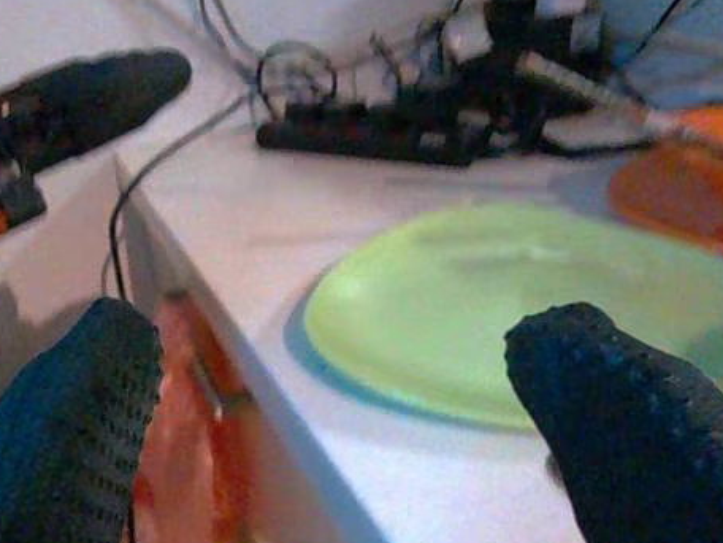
Could you check if the point at column 156, row 378 is closer to the camera than 0.07 metres?
nope
What's the straight distance from the point at column 495, row 145 over to the point at column 508, row 442? (Unit: m)
roughly 0.408 metres
i need the depth for the point at column 428, row 27
(Unit: m)
roughly 0.818 metres
Farther one, the point at column 495, row 145 or the point at column 181, row 513?
the point at column 495, row 145
